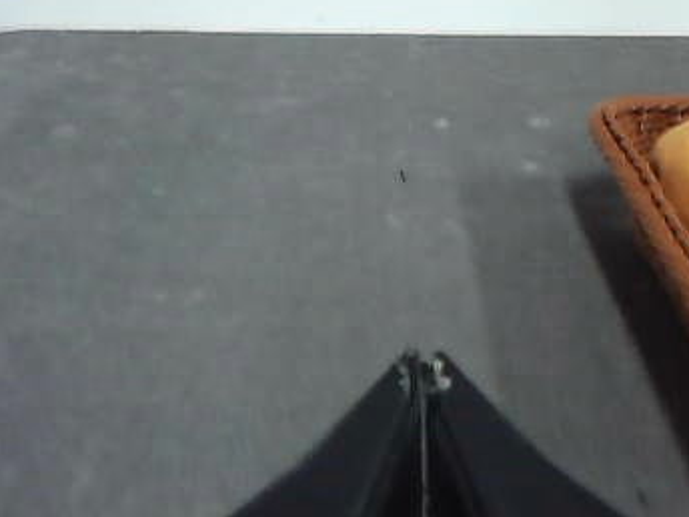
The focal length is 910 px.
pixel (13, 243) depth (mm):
450
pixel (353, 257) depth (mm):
437
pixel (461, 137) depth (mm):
556
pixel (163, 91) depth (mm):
632
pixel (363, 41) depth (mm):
731
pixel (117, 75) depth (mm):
662
